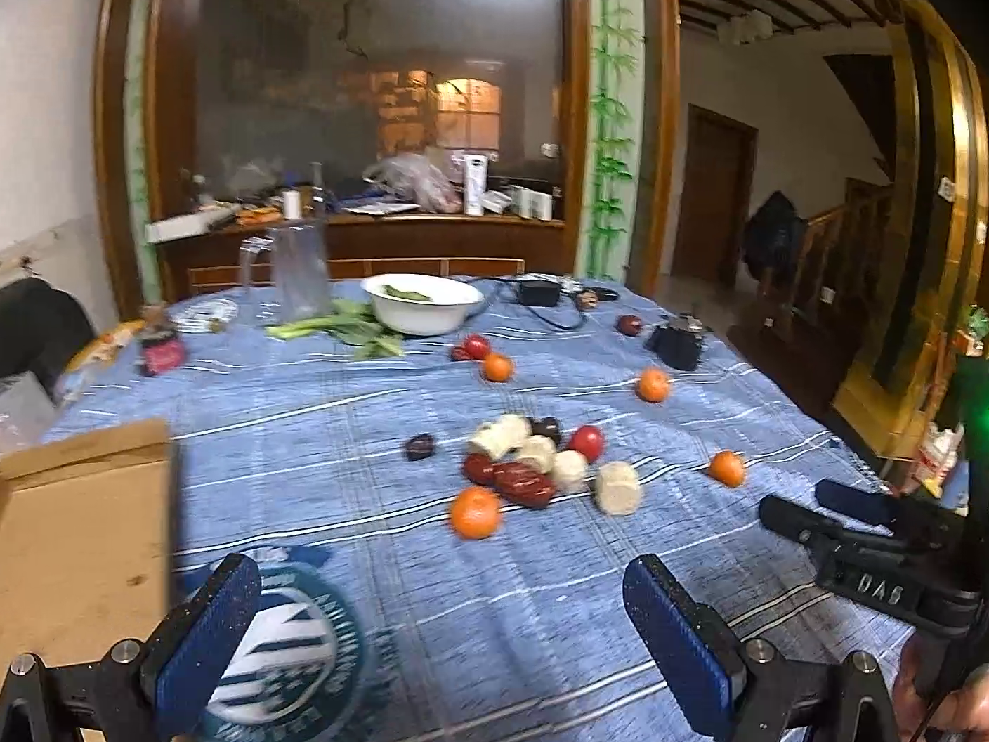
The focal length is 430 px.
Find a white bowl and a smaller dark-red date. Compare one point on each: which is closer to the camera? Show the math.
White bowl: pixel (407, 320), depth ≈ 49.7 cm
Smaller dark-red date: pixel (527, 488), depth ≈ 28.6 cm
Comparison: 28.6 < 49.7
Answer: smaller dark-red date
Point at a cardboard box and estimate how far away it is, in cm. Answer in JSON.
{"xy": [94, 516], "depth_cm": 25.5}
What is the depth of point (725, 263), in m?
3.850
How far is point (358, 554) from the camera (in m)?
0.257
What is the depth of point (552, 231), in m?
0.997
